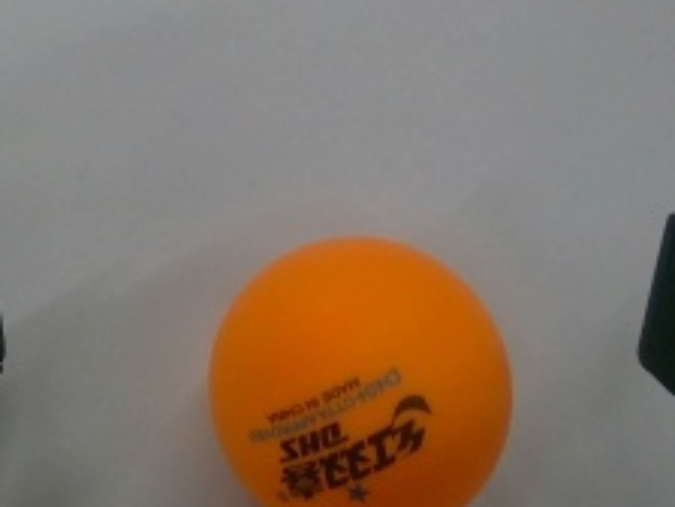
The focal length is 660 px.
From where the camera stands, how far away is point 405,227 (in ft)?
0.42

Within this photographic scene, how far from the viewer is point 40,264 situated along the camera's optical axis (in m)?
0.11

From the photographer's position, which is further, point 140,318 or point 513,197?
point 513,197

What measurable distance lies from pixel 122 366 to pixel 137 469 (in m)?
0.02

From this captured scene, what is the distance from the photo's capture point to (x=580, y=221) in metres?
0.14

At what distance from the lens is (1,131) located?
118 millimetres

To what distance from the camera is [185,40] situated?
13.8cm

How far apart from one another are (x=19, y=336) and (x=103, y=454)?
0.96 inches

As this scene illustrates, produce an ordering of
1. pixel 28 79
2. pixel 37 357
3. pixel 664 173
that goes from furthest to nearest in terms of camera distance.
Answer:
pixel 664 173 > pixel 28 79 > pixel 37 357

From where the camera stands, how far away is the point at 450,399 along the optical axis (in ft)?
0.25

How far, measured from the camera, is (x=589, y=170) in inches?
5.73

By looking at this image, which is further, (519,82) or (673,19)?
(673,19)

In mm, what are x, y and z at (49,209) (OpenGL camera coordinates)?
(-53, 8, -114)

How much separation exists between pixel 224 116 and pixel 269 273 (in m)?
0.06

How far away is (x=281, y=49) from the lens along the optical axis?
142 mm

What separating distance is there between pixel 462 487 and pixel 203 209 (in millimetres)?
67

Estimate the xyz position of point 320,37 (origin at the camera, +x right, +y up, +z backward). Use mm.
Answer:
(-4, 49, -146)

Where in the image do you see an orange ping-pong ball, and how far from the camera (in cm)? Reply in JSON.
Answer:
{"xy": [360, 387], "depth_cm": 7.3}
